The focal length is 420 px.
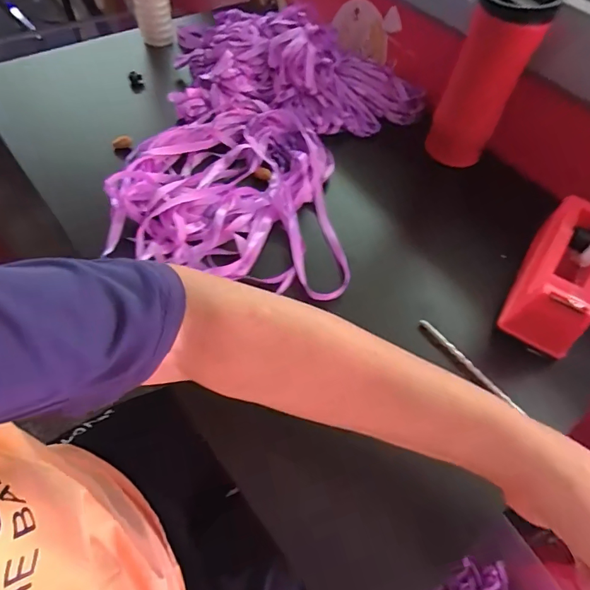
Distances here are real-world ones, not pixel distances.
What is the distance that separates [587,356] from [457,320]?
116 millimetres

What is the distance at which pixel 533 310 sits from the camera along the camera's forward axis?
373mm

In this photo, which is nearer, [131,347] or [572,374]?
[131,347]

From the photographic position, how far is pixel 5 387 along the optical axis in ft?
0.654

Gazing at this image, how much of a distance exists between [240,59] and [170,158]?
0.193 metres

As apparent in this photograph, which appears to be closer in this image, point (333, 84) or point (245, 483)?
point (245, 483)

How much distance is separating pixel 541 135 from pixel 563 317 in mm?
255

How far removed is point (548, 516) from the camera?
0.231 meters

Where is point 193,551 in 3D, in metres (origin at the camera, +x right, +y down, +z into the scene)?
(-0.113, 0.286, 0.474)

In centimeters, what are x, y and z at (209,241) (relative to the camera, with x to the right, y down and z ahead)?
(-8.9, -5.5, 43.8)

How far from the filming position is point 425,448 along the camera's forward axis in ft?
0.822

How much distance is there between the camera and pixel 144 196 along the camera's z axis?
0.452 metres

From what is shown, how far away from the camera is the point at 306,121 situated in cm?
54.6

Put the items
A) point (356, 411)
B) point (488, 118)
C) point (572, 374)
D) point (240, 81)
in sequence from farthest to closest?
point (240, 81) > point (488, 118) > point (572, 374) > point (356, 411)

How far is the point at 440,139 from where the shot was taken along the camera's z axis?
1.764 ft

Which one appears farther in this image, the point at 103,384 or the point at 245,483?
the point at 245,483

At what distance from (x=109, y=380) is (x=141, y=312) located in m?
0.042

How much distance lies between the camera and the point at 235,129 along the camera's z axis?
53.4 cm

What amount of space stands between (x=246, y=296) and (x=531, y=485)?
0.192 metres

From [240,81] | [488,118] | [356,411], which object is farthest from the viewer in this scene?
[240,81]

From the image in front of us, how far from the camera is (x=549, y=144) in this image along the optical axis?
49.7 cm

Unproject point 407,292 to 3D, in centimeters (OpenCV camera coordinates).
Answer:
(12.2, -0.3, 46.5)

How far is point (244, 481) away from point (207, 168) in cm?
34.2
